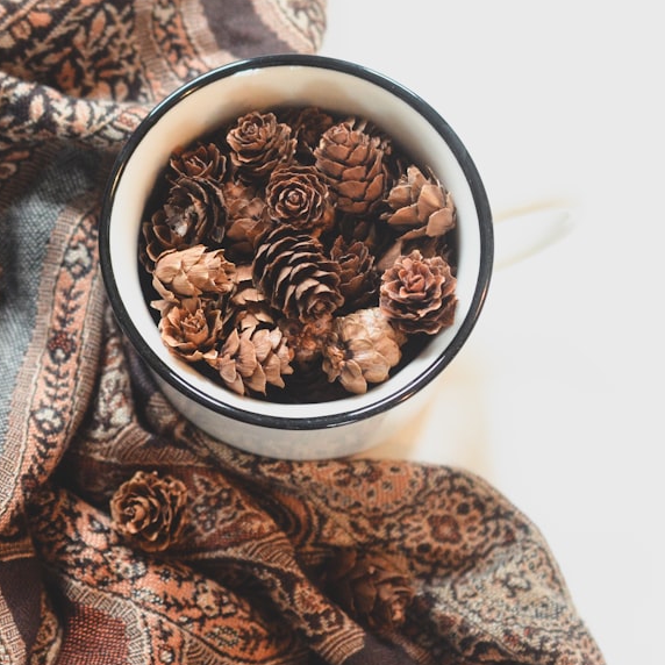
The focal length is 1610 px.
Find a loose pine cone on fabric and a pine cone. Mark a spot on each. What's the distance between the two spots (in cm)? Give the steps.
Loose pine cone on fabric: at (370, 586), depth ≈ 41.2 cm
Pine cone: at (297, 274), depth ≈ 34.3 cm
Difference across the image ≈ 8.3 cm
Depth difference = 41.2 - 34.3 = 6.9 cm
Straight-line distance = sqrt(difference across the image^2 + depth difference^2) = sqrt(8.3^2 + 6.9^2) = 10.8 cm
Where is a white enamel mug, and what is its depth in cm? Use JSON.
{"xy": [271, 95], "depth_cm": 37.2}
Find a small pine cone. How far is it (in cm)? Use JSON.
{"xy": [354, 165], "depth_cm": 35.5}
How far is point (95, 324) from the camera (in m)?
0.413
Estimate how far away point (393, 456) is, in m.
0.427
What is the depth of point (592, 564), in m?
0.425
